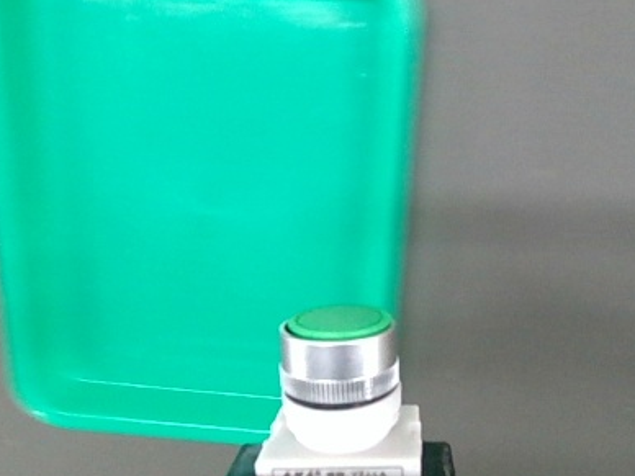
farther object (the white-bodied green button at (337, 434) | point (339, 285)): Point (339, 285)
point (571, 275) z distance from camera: 0.424 m
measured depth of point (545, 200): 0.412 m
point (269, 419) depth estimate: 0.465 m
